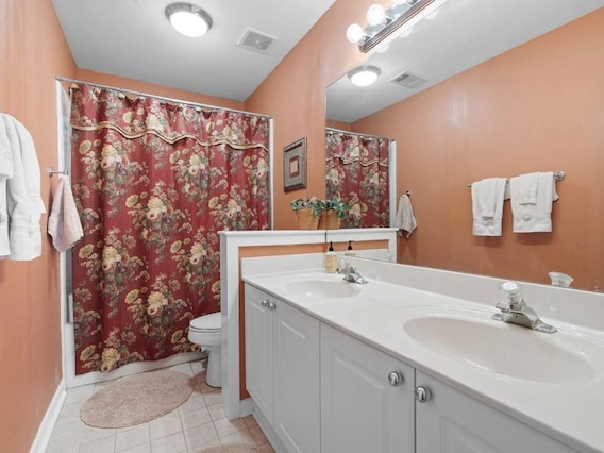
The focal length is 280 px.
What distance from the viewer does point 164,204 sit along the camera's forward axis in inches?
85.2

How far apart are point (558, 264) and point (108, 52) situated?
3.20 metres

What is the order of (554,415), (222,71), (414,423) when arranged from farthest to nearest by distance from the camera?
1. (222,71)
2. (414,423)
3. (554,415)

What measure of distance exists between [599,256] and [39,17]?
108 inches

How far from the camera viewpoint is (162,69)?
2.59 metres

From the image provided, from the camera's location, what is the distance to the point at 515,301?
85 cm

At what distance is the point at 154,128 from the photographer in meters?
2.13

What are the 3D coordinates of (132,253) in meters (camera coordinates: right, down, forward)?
(-1.24, 0.20, 2.08)

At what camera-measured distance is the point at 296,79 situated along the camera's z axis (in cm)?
228

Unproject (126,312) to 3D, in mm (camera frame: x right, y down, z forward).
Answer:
(-1270, 619, 2060)

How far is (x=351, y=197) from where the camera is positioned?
1799 mm

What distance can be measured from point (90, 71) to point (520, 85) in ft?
10.7

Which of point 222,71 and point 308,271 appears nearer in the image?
point 308,271

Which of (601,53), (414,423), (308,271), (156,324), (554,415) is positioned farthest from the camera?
(156,324)

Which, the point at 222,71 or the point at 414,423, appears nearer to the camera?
the point at 414,423

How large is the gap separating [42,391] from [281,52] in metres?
2.74

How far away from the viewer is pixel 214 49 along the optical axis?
7.57 ft

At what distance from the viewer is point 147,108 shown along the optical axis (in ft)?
6.97

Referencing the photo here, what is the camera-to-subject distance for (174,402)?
1780mm

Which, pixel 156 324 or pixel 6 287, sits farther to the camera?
pixel 156 324

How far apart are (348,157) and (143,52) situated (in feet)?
6.48

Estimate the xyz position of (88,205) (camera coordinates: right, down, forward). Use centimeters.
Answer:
(-146, -14, 196)

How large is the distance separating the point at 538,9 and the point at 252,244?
152 cm
